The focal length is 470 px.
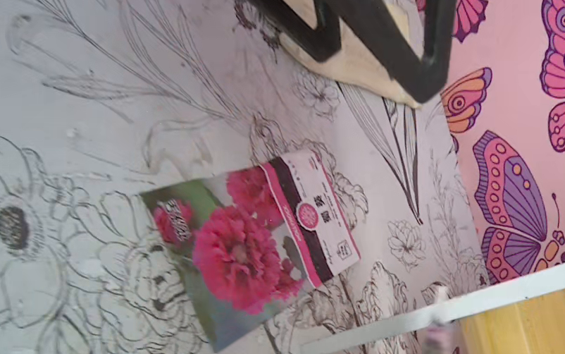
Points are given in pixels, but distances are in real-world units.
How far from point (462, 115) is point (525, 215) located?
0.552 feet

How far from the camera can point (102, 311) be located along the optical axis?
0.302 metres

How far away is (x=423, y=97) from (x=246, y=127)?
10.04 inches

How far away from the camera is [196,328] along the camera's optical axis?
33.1 centimetres

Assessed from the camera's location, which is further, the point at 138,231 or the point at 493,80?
the point at 493,80

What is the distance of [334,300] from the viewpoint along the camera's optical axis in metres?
0.413

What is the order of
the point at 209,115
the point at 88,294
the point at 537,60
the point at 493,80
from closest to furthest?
the point at 88,294 → the point at 209,115 → the point at 537,60 → the point at 493,80

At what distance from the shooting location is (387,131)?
553 mm

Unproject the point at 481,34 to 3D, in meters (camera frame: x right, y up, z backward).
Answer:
(0.283, 0.188, -0.659)

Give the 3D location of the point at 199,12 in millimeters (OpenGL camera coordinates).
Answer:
(-61, 122, -438)

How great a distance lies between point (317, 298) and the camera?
1.324 ft

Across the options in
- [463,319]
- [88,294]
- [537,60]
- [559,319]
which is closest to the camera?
[463,319]

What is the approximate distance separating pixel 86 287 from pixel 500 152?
534mm

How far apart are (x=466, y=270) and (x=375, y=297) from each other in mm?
185

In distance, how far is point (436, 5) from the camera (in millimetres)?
167

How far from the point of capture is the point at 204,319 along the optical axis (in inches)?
13.19

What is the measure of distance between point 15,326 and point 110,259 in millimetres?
59

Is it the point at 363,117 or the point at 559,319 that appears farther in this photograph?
the point at 363,117

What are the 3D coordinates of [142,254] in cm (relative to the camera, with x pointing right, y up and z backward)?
(-8.5, -4.8, -33.0)

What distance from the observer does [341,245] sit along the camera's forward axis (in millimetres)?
438

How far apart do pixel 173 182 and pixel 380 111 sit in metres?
0.282

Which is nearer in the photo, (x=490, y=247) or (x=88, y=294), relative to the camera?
(x=88, y=294)

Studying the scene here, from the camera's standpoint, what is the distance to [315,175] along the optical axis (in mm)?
446
